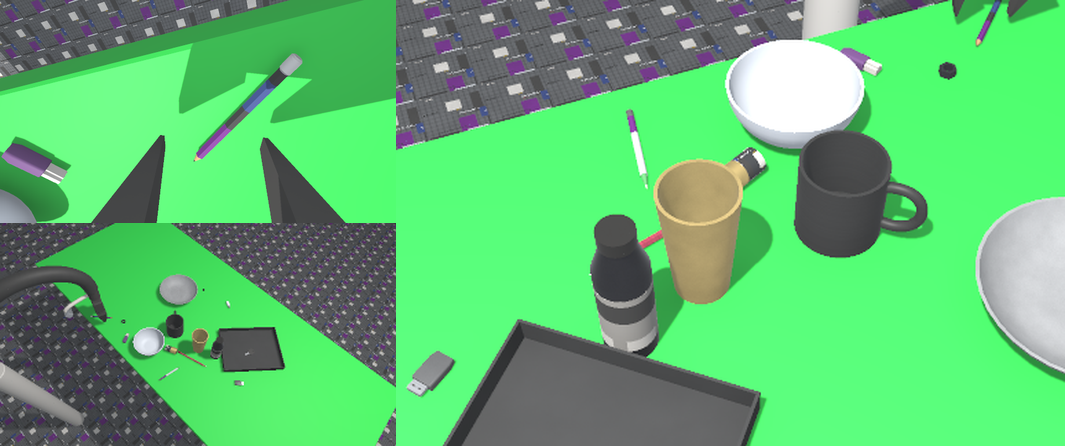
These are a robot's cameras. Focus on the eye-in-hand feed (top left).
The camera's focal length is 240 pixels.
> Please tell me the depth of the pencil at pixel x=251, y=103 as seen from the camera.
approximately 13.5 cm
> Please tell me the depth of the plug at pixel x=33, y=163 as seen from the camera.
approximately 18.4 cm
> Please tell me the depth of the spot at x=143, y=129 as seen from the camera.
approximately 16.4 cm
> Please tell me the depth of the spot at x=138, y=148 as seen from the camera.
approximately 17.7 cm
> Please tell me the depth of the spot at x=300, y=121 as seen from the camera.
approximately 14.8 cm
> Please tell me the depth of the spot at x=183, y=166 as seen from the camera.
approximately 18.8 cm
